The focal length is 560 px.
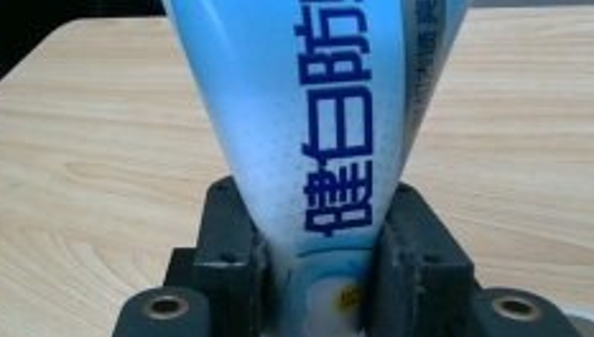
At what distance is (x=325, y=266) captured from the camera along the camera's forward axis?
0.276ft

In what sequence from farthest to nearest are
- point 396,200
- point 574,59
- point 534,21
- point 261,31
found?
point 534,21, point 574,59, point 396,200, point 261,31

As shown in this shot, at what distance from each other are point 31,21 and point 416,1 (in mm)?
1548

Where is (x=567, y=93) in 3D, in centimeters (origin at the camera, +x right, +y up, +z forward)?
(14.1, 3.9, 30.1)

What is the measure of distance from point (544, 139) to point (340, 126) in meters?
0.24

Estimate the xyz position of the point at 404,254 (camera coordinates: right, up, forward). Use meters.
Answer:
(0.015, -0.012, 0.079)

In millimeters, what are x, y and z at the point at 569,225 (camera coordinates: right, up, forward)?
(116, -25, 244)

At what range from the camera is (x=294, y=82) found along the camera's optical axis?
0.07 m

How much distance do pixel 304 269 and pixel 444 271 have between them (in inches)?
0.82

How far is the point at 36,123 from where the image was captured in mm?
416

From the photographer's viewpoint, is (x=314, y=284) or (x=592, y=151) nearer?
(x=314, y=284)

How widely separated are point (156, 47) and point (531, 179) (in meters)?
0.31

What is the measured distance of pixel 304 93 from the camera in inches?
2.88

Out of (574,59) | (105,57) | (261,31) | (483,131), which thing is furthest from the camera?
(105,57)

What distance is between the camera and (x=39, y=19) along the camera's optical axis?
1.42 meters

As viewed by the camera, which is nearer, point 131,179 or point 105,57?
point 131,179

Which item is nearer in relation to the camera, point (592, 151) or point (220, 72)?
point (220, 72)

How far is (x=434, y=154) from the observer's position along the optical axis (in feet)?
0.96

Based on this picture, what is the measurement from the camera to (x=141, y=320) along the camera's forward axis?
6.6cm

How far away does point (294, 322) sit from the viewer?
87mm

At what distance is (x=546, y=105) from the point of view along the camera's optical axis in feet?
0.98

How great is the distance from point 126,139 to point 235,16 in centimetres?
32.1

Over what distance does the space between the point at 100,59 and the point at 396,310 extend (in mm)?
440
